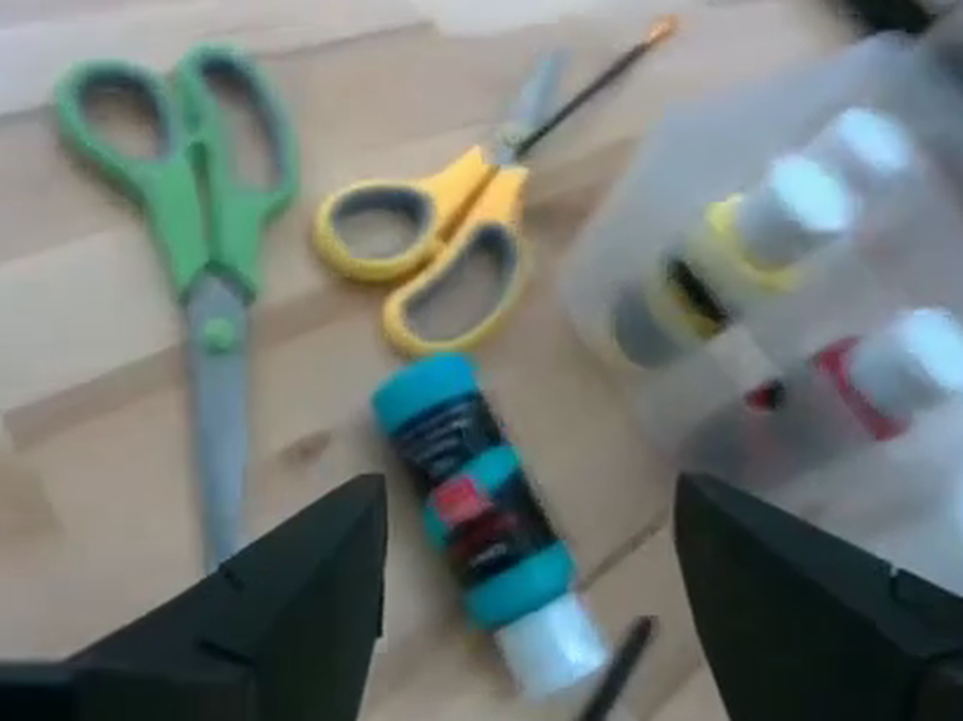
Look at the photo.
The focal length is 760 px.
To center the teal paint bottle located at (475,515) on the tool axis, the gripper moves 0.9 cm to the left and 5.8 cm down.
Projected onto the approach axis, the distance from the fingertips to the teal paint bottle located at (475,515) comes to 9.4 cm.
